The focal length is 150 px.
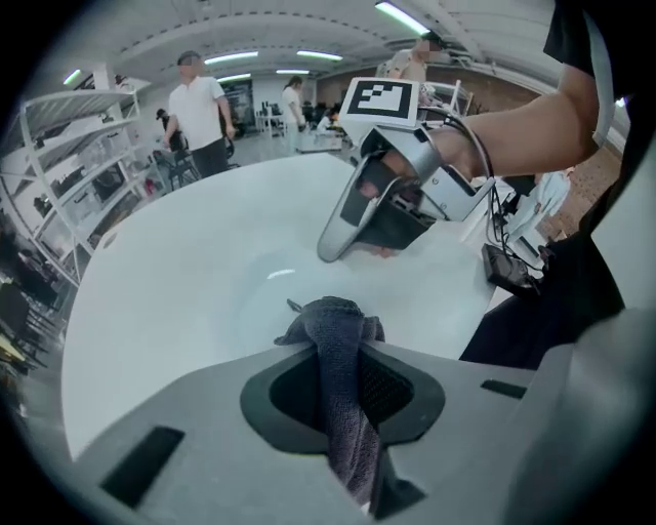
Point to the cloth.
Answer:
(333, 329)

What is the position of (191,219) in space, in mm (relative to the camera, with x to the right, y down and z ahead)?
(-272, -81, 231)

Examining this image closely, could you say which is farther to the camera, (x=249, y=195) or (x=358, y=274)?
(x=249, y=195)

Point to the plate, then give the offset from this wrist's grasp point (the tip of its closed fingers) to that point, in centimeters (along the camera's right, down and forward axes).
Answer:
(260, 291), offset (-9.0, -1.9, 5.6)

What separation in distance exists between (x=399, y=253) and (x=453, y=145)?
15.0cm

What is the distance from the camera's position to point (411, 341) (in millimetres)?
143

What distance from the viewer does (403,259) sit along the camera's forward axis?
0.689ft

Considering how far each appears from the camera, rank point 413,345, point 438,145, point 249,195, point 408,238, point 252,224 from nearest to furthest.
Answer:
point 438,145 → point 413,345 → point 408,238 → point 252,224 → point 249,195

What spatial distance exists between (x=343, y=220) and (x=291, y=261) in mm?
91

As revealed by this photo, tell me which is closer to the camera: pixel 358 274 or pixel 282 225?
pixel 358 274

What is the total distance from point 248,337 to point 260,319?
2.2 cm

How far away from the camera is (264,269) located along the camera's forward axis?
18.6cm

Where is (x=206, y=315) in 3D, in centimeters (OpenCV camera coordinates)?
(-14.0, 6.0, 14.0)

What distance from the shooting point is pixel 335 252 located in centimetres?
16.2

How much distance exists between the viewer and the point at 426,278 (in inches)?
7.64

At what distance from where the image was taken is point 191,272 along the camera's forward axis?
16.9cm

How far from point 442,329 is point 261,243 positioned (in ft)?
0.857

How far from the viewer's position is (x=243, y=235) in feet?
0.717

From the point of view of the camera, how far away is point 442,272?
0.203 meters
